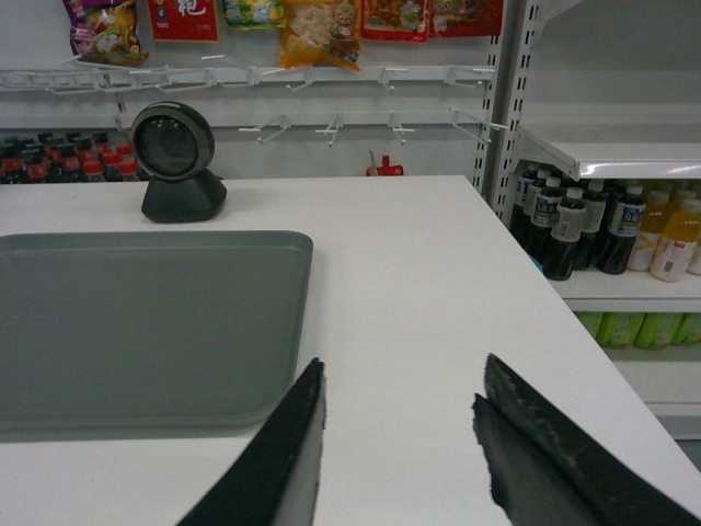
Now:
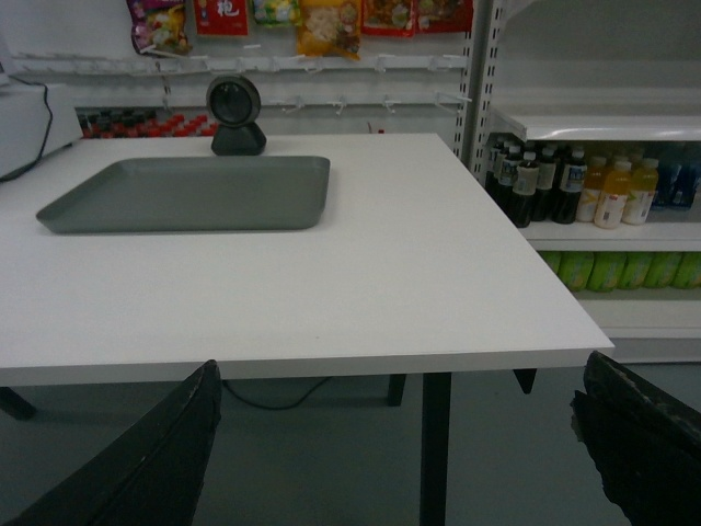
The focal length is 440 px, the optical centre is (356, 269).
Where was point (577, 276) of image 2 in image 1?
[624, 332]
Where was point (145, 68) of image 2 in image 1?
[90, 81]
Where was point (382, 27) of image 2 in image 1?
[388, 30]
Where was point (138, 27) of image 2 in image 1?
[79, 30]
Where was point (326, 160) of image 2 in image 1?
[307, 238]
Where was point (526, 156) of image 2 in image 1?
[570, 193]
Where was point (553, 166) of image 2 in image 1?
[602, 203]
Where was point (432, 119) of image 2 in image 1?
[447, 143]
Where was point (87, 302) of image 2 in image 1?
out of view
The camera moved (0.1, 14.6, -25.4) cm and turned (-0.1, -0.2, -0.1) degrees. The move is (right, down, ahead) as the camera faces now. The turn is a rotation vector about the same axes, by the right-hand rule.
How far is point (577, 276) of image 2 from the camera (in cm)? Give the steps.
Match in image 1: (624, 332)
Lens distortion: small
With the camera's turn undone = (624, 332) rotated by (0.1, 0.2, 0.1) degrees = (626, 332)
Disparity in y = 332 - 276 = 56 px
Pixels from centre = 332 - 269 = 63 px
Depth = (focal length * move down - pixels from centre * move ahead) / disparity = (440 * 14.6 - 63 * (-25.4)) / 56 = (6424 - (-1600.2)) / 56 = 8024.2 / 56 = 143.3 cm
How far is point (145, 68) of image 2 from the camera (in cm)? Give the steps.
Match in image 1: (90, 81)
Lens distortion: small
With the camera's turn undone = (90, 81) rotated by (0.1, 0.2, 0.1) degrees = (92, 80)
Disparity in x = 92 - 145 = -53 px
Pixels from centre = 92 - 356 = -264 px
Depth = (focal length * move right - pixels from centre * move ahead) / disparity = (440 * 0.1 - (-264) * (-25.4)) / (-53) = (44 - 6705.6) / (-53) = -6661.6 / (-53) = 125.7 cm
